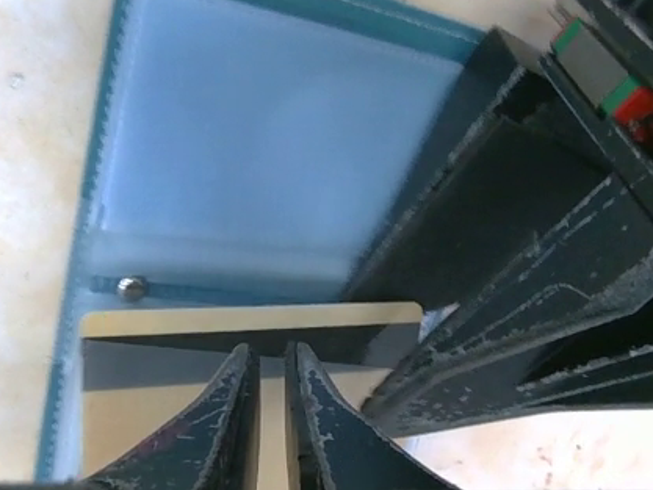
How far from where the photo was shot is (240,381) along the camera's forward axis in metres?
0.118

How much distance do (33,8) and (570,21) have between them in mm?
109

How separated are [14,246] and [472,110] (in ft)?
0.353

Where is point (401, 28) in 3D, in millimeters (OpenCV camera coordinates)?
(18, -52, 166)

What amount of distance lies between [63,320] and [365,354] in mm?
74

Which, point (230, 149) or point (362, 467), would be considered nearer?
point (362, 467)

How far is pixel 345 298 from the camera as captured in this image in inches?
7.02

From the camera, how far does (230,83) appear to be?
0.154 meters

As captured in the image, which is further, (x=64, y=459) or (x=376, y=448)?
(x=64, y=459)

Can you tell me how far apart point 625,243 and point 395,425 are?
7.0 cm

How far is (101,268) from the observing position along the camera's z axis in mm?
156

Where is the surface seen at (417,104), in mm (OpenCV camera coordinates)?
(23, -36, 174)

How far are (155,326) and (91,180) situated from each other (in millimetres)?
36

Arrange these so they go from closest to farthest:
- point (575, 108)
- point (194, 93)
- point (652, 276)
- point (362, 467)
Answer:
point (362, 467), point (652, 276), point (575, 108), point (194, 93)

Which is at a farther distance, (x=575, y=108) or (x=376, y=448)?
(x=575, y=108)

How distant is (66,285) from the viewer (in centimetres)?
15.5

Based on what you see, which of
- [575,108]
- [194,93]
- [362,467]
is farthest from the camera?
[194,93]

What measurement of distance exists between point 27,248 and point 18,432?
4.8cm

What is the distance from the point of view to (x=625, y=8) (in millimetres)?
140

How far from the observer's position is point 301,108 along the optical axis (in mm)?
163

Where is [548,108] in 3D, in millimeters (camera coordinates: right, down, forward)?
(48, -29, 150)

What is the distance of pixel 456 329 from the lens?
0.446 ft

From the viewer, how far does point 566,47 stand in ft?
0.454
